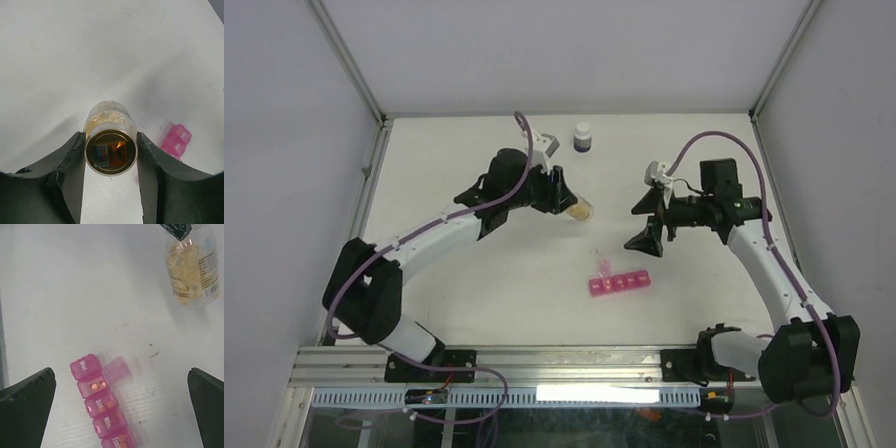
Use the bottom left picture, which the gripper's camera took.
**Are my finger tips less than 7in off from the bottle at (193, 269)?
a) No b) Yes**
b

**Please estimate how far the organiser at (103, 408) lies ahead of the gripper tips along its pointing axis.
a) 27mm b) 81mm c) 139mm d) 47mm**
d

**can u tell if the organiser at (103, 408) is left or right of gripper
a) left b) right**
a

